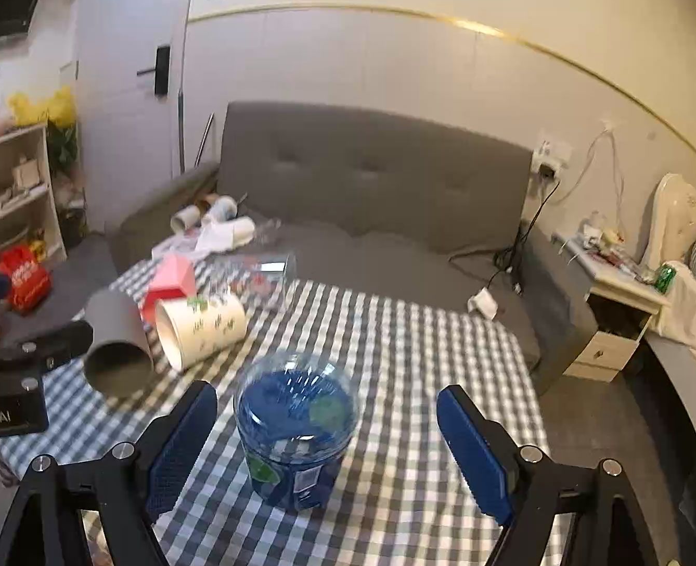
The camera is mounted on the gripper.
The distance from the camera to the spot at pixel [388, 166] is 106.1 centimetres.
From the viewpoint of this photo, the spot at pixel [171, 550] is 13.9 centimetres away.
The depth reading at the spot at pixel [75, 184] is 144.9 centimetres.
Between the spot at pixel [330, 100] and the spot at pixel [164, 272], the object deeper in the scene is the spot at pixel [330, 100].
